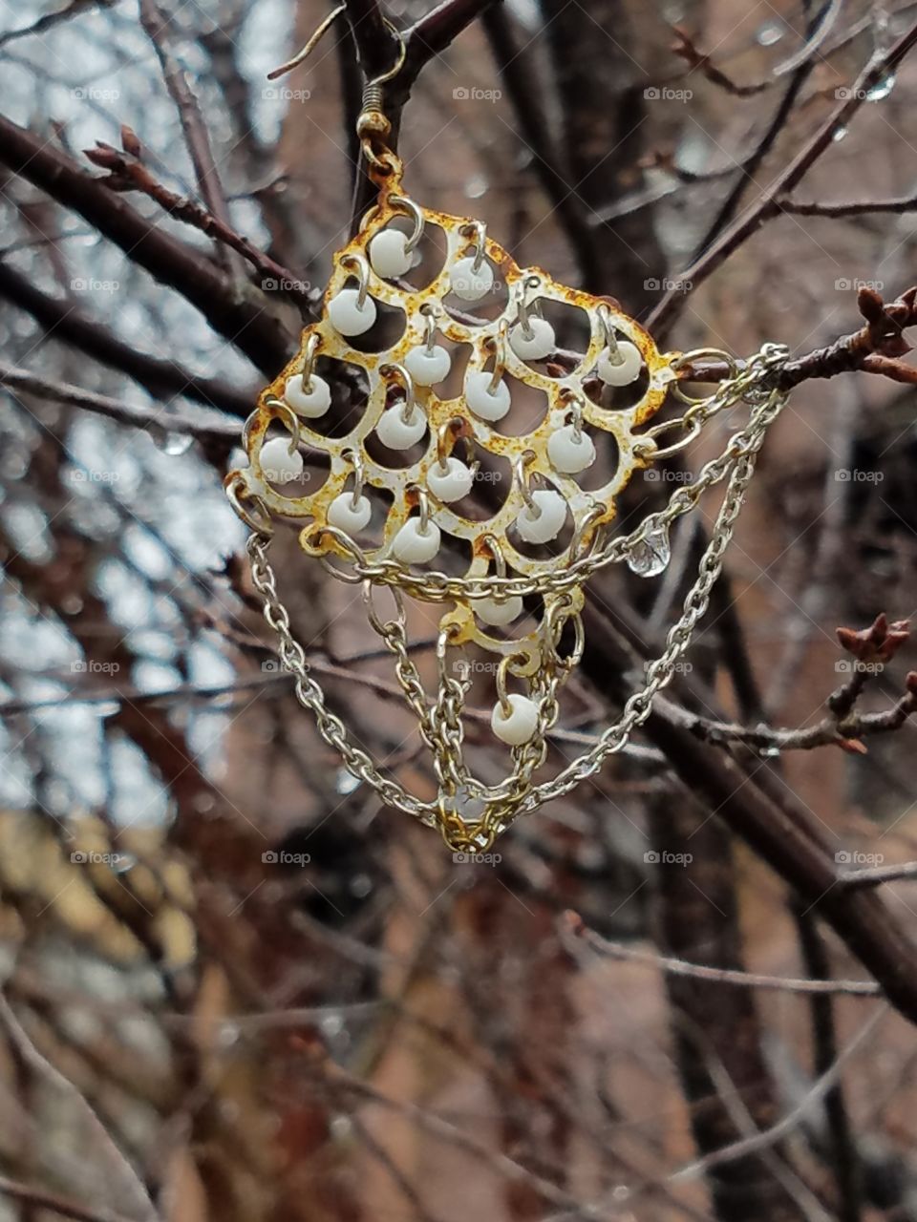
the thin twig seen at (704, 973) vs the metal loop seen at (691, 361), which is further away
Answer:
thin twig
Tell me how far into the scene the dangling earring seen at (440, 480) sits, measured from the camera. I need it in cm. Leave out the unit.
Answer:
15.0
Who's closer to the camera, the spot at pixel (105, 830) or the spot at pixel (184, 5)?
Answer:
spot at pixel (184, 5)
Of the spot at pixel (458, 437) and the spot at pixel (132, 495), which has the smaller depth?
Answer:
spot at pixel (458, 437)
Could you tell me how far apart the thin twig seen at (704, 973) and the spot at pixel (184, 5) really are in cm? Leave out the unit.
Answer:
14.5
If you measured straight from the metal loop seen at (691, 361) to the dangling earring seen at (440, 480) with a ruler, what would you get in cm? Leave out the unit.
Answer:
2.4
